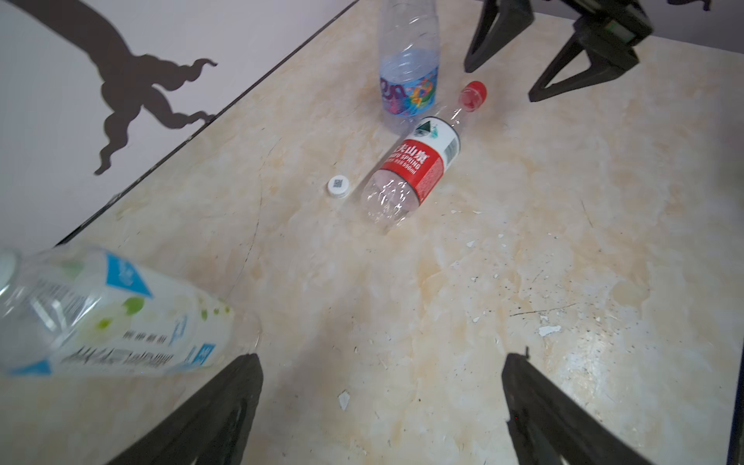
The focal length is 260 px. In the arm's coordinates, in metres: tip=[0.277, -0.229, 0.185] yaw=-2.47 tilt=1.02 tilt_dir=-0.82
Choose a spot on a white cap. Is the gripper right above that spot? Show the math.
White cap: pixel (339, 183)
Spot straight below the gripper: (400, 381)
Error right in the picture ≈ -0.068 m
Error up in the picture ≈ 0.217 m
Picture right, in the arm's axes = (cos(yaw), sin(yaw)) = (cos(-2.47), sin(-2.47)) = (-0.783, -0.622)
Picture up, in the arm's axes = (-sin(yaw), cos(yaw)) = (0.622, -0.783)
Move = error right × picture right + error up × picture up = -0.068 × (-0.783, -0.622) + 0.217 × (0.622, -0.783) = (0.188, -0.128) m
Goal = tip + move = (0.277, -0.229) + (0.188, -0.128) = (0.465, -0.357) m
Length of the move = √(0.188² + (-0.128)²) = 0.227 m
Lined up (within 0.02 m)? 0.227 ≥ 0.02, so no
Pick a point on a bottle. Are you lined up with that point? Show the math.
Bottle: pixel (401, 185)
Spot straight below the gripper: (400, 381)
Error right in the picture ≈ 0.015 m
Error up in the picture ≈ 0.170 m
Picture right, in the arm's axes = (cos(yaw), sin(yaw)) = (cos(-2.47), sin(-2.47)) = (-0.783, -0.622)
Picture up, in the arm's axes = (-sin(yaw), cos(yaw)) = (0.622, -0.783)
Move = error right × picture right + error up × picture up = 0.015 × (-0.783, -0.622) + 0.170 × (0.622, -0.783) = (0.094, -0.142) m
Goal = tip + move = (0.277, -0.229) + (0.094, -0.142) = (0.371, -0.371) m
Length of the move = √(0.094² + (-0.142)²) = 0.170 m
Lined up (within 0.02 m)? 0.170 ≥ 0.02, so no
